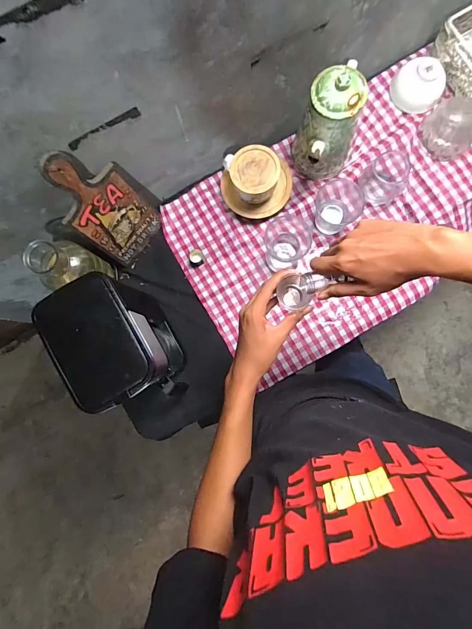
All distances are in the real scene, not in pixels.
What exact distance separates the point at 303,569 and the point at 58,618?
1817 mm

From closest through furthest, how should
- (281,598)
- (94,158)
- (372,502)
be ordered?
(281,598), (372,502), (94,158)

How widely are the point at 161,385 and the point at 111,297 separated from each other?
19.9 centimetres

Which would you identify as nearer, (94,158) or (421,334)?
(94,158)

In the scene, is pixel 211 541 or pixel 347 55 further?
pixel 347 55

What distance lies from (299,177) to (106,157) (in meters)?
0.42

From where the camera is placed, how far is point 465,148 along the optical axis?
2.375 ft

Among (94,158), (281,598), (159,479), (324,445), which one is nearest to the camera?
(281,598)

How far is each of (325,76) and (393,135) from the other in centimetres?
25.5

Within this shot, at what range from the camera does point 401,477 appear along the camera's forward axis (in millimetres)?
256

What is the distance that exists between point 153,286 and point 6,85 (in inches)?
17.55

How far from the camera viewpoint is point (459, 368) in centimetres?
142.6

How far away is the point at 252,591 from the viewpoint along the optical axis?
22.8 centimetres

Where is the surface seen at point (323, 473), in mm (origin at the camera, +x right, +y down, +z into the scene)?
(78, 142, 300)

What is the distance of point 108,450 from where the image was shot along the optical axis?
1.41m

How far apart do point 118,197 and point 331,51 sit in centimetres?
49.6

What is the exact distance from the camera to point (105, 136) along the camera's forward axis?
56.4 centimetres

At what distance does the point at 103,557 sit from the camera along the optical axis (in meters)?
1.43

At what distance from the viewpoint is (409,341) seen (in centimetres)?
144.0

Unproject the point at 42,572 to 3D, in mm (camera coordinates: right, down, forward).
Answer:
(-814, 1083, 1406)

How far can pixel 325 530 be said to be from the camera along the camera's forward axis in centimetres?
23.8

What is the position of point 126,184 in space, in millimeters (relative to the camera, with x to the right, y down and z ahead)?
(-214, -255, 657)

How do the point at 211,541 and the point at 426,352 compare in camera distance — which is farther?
the point at 426,352
